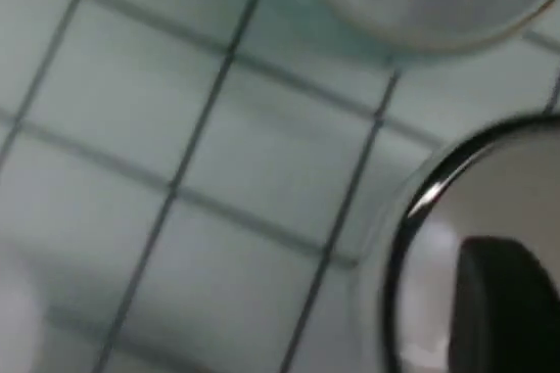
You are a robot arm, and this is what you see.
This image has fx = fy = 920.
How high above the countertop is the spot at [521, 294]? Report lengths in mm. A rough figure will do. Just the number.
164

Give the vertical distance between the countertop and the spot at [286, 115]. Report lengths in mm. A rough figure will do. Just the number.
0

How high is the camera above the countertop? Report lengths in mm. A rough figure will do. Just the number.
255

